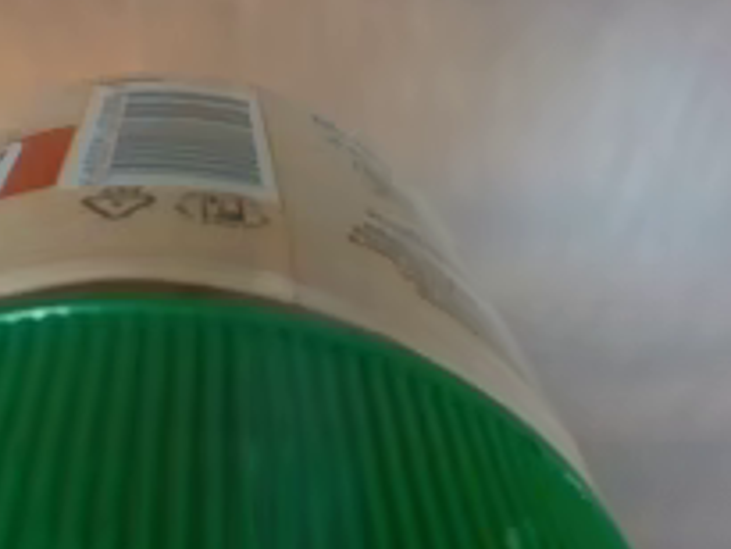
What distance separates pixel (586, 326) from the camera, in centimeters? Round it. Roughly 29 centimeters.
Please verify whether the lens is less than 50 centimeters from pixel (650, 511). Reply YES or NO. YES.
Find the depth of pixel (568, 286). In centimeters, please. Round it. I'd say 29 centimeters.
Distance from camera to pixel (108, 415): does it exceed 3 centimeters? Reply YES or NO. YES.
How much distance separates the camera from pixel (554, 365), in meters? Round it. It's about 0.29 meters away.
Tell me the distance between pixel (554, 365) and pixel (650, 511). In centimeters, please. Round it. The distance is about 5 centimeters.
